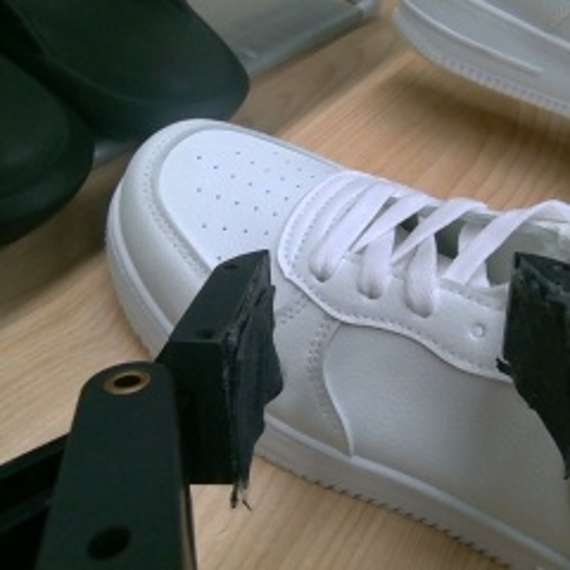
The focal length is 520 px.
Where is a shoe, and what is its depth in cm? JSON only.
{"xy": [400, 421], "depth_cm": 15.6}
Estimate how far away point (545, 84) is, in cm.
29.0
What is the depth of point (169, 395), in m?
0.067
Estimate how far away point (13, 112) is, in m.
0.200
